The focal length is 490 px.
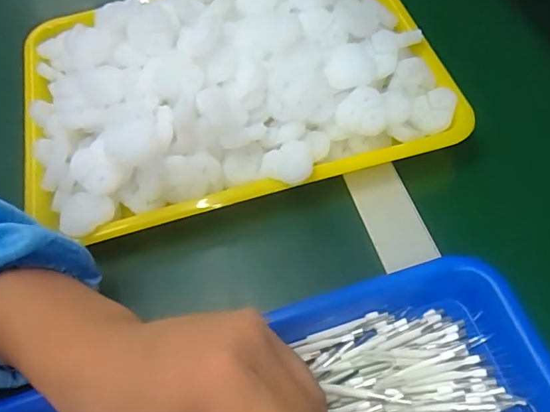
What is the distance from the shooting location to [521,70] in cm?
127.4

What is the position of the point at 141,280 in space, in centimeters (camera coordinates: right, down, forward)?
(-10.0, 5.6, 36.4)

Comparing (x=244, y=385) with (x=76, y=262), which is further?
(x=76, y=262)

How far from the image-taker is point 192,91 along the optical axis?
35.6 cm

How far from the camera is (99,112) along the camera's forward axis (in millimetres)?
363

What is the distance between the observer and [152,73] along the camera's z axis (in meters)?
0.367

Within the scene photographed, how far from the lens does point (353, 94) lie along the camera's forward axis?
354 millimetres

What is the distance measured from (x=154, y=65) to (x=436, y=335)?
0.274m

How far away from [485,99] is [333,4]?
1178 mm

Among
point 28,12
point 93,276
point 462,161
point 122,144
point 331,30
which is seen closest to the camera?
point 93,276

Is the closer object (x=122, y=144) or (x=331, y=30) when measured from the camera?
(x=122, y=144)

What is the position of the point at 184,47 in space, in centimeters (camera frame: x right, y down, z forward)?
(-6.7, -11.8, 36.4)

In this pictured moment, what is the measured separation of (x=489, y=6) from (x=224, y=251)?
43.82 inches

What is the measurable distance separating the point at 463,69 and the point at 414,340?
1.262 m

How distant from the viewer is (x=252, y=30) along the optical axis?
0.371 metres

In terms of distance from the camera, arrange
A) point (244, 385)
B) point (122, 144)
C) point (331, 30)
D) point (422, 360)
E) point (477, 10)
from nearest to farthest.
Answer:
1. point (244, 385)
2. point (422, 360)
3. point (122, 144)
4. point (331, 30)
5. point (477, 10)

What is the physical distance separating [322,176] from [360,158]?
31 mm

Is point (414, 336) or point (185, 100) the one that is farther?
point (185, 100)

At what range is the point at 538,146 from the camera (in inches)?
52.95

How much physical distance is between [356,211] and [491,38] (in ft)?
3.637

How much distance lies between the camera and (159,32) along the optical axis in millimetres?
382

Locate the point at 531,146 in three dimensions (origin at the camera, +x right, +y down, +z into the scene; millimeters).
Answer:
(719, -167, 1356)

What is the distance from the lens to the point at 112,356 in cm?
22.5
